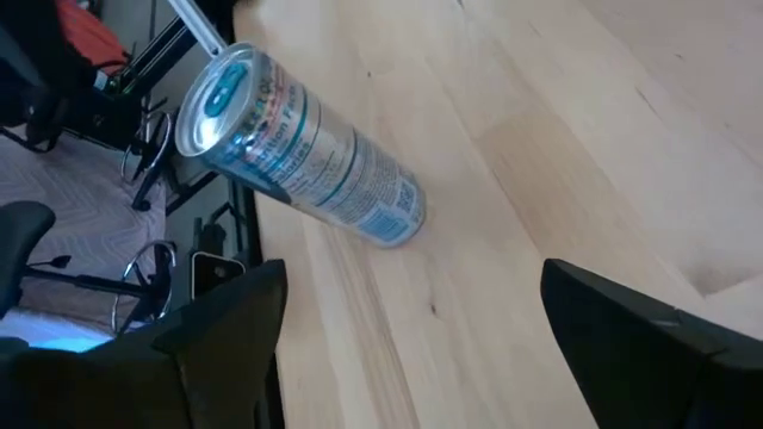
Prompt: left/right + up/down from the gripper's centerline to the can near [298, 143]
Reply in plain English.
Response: Pointing the fingers straight at the can near [298, 143] calls for a shift of 4.4 cm to the left and 2.6 cm up.

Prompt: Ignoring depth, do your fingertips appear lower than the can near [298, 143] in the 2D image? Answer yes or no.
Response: Yes.

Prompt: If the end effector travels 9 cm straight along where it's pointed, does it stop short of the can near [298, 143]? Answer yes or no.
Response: No

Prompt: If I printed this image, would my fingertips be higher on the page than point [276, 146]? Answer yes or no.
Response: No.

